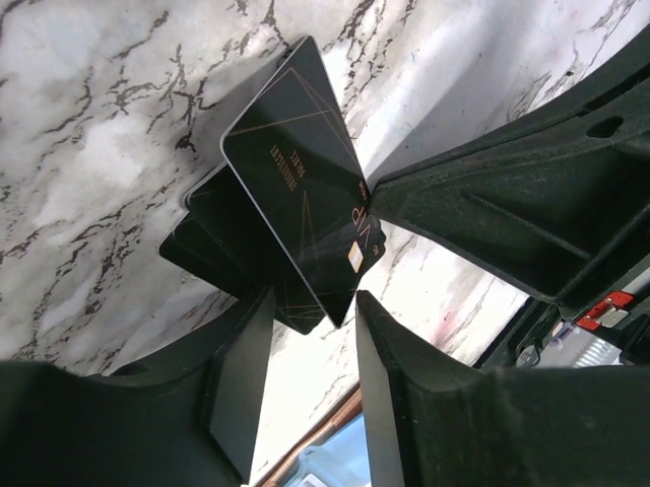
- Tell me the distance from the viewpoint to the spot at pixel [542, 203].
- 14.0 cm.
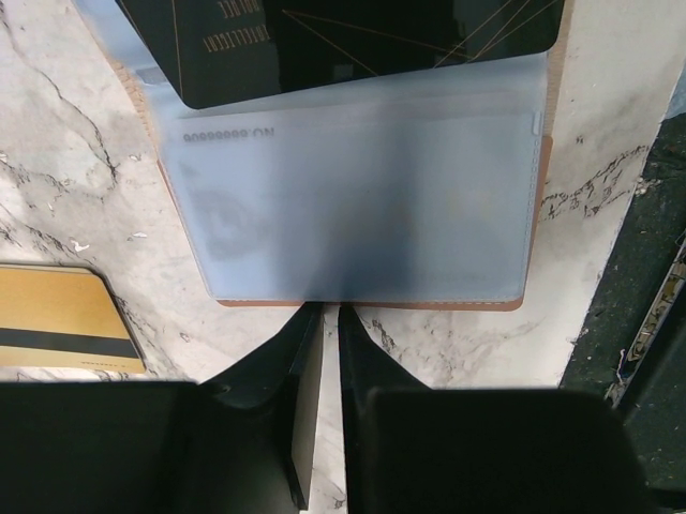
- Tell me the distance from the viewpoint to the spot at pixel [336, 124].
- 9.7 cm.
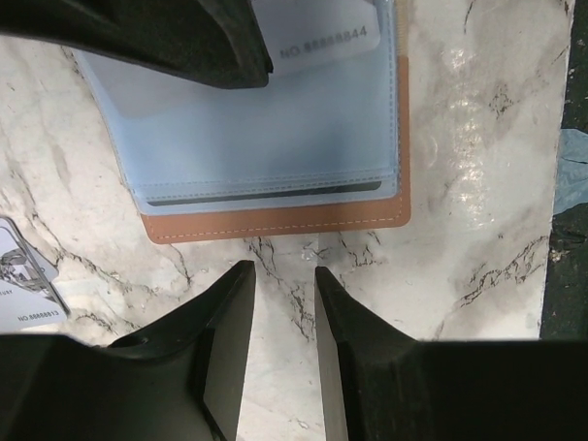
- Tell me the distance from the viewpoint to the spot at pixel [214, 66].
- 8.2 cm.
